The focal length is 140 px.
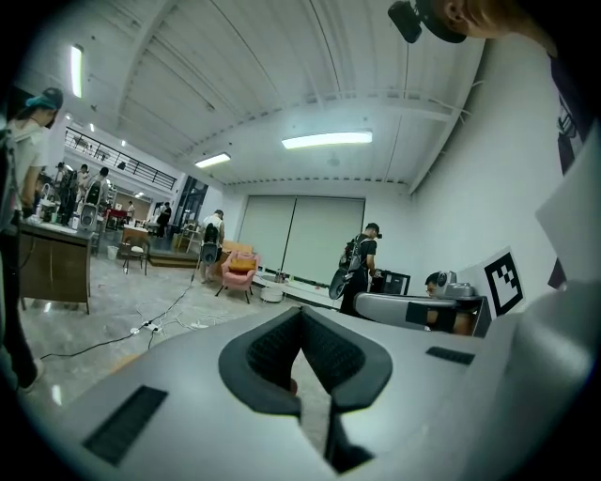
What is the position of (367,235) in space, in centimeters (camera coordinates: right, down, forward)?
(107.0, -4.1, 208.4)

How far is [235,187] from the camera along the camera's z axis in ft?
15.90

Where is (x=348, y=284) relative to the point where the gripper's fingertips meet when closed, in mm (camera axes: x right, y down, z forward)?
(685, 583, 1745)

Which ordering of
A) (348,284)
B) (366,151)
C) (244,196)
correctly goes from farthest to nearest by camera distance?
(244,196), (366,151), (348,284)

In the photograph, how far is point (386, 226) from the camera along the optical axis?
2833mm

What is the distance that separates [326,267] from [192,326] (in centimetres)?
287.2

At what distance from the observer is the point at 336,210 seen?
355.6 centimetres

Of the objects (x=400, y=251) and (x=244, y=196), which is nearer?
(x=400, y=251)

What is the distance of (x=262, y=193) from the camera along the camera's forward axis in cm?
434.5

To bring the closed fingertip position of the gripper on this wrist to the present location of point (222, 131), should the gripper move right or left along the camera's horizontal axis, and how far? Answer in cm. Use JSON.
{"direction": "left", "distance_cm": 149.3}

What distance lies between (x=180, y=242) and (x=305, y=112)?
19.699 ft

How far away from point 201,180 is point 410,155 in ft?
18.49

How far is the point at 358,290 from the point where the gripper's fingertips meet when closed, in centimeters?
199.1

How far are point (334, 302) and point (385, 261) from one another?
1.40 metres

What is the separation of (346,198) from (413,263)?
218.1cm

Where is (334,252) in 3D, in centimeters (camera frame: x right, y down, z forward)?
(88.2, 34.7, 339.9)

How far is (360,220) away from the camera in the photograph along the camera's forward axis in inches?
129.73

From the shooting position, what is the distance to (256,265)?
286.9 centimetres

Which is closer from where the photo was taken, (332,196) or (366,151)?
(366,151)

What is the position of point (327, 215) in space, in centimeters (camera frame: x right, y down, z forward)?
(74.4, -58.1, 362.7)

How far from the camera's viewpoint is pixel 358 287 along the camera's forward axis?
1808mm

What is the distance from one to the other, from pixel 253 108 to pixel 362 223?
3130 mm

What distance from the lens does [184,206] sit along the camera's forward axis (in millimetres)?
5809

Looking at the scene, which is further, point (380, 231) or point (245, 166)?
point (245, 166)

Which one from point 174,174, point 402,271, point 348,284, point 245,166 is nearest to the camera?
point 348,284

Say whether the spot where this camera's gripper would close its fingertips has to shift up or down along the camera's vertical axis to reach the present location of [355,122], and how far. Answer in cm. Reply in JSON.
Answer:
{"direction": "up", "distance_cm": 171.8}

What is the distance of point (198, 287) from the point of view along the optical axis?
246.6cm
